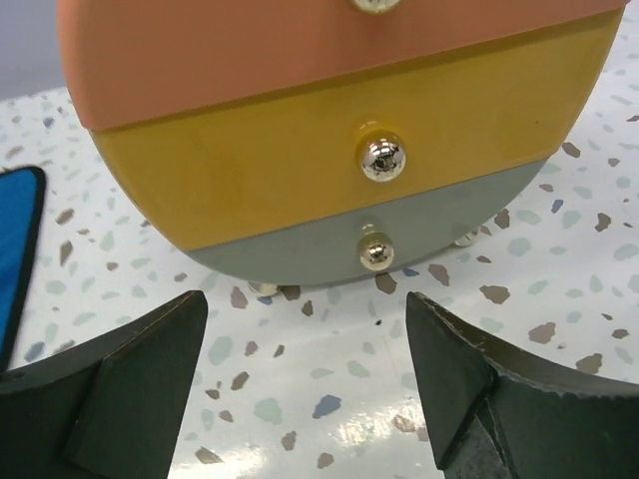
Determine the axial distance between the fingertips and the blue cloth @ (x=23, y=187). Use cm. No need to be exact.
22
Forward gap along the approach axis between gripper tips and the gold knob @ (x=375, y=248)? Use cm. No need to be exact.
7
left or right of the gripper, the gold knob @ (x=375, y=248)?
right
